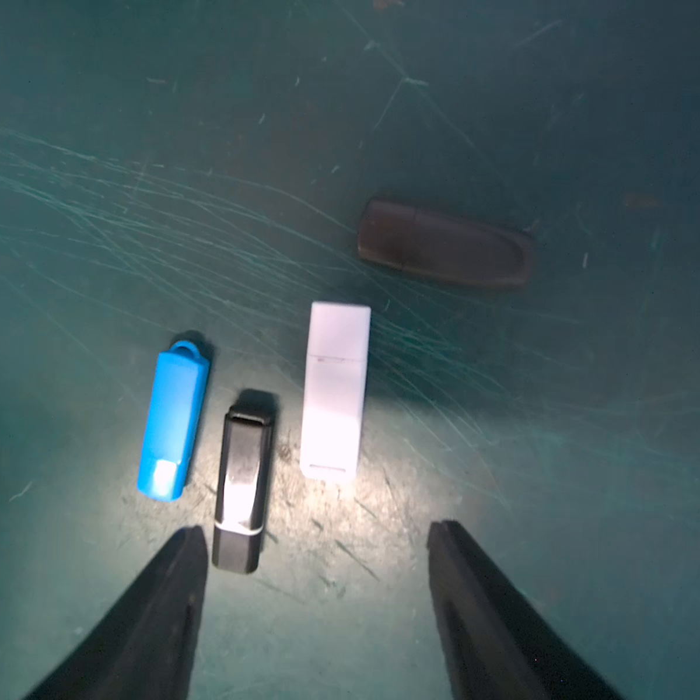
For my lab report, what is the width of the white drive at <335, 394>? Roughly is fine. Spell it out.
twenty-one millimetres
How wide is the glossy black drive at <242, 479>, so I know how far to open the claw? Roughly is fine. Spell it out.
eighteen millimetres
Okay, and how long is the white drive at <335, 394>? Roughly is fine. Spell it out.
fifty-seven millimetres
What is the longest dimension of the glossy black drive at <242, 479>? Roughly is fine. Spell it out.
sixty-four millimetres
Depth estimate for the glossy black drive at <242, 479>, please. Roughly is fine. Spell it out.
one hundred thirty-eight millimetres
Distance of the white drive at <335, 394> from the lens? Roughly is fine. Spell it out.
one hundred thirty-four millimetres
